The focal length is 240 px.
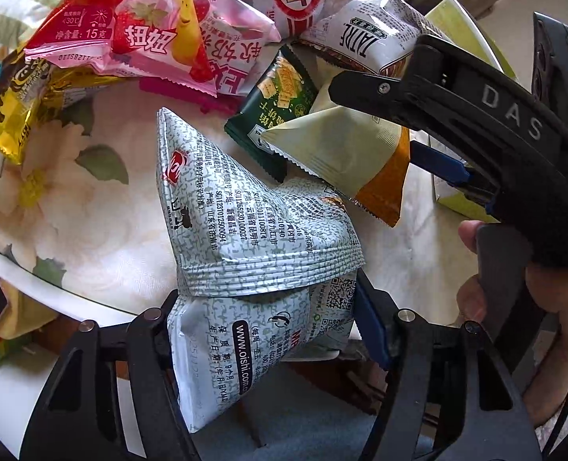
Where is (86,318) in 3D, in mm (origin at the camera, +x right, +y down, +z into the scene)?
(-119, 58, 105)

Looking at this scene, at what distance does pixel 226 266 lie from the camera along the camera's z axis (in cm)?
6.9

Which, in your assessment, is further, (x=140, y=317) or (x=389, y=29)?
(x=389, y=29)

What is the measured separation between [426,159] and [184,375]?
16.4 centimetres

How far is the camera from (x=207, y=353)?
0.07 metres

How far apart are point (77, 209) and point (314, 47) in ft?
0.78

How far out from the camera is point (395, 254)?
0.21 m

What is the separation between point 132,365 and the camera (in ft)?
0.17

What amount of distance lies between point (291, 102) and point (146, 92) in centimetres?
11.6

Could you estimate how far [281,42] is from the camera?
0.19 metres

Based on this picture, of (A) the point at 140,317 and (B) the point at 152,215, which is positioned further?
(B) the point at 152,215

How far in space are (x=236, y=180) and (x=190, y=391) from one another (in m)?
0.07

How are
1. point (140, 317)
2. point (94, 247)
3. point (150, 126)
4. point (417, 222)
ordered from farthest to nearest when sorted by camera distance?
point (417, 222)
point (150, 126)
point (94, 247)
point (140, 317)

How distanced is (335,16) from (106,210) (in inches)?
9.04

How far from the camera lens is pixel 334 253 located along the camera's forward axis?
0.300 feet

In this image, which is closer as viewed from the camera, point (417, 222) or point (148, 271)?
point (148, 271)

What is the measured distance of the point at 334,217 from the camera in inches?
4.11

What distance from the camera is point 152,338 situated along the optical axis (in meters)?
0.07

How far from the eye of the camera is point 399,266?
0.21 metres

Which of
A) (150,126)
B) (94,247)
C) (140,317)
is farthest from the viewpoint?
(150,126)

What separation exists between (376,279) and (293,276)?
140 mm

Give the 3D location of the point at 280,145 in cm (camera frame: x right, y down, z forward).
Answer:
(-0.2, -5.2, 14.3)

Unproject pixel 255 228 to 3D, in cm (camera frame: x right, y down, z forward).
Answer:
(-0.9, -0.1, 7.6)
